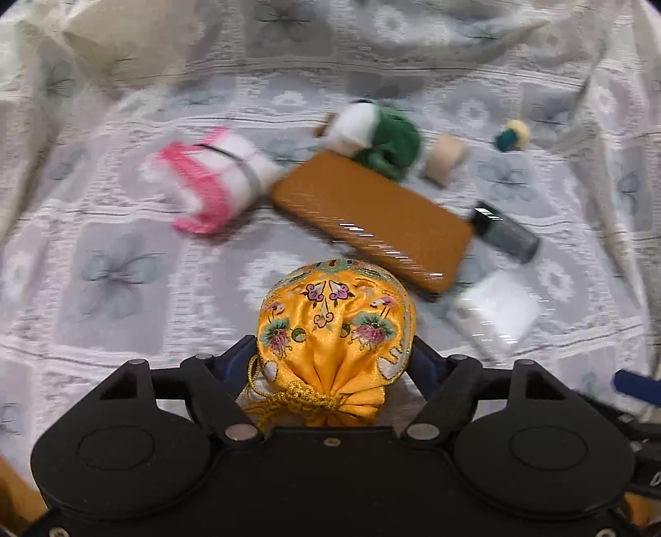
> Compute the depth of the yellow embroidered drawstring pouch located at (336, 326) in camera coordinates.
12cm
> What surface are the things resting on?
A grey and white floral-patterned cloth
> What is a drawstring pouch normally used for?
Holding small items
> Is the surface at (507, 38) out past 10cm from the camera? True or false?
true
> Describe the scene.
A black gripper is at the bottom of the view, with a shiny yellow embroidered pouch between its jaws. Behind it, a brown rectangular case, a pink and white bundle, a green and white bundle and several smaller items lie on a patterned cloth.
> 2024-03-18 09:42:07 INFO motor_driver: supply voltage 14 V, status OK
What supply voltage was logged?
14 V
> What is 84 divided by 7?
12
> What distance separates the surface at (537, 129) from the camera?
33cm
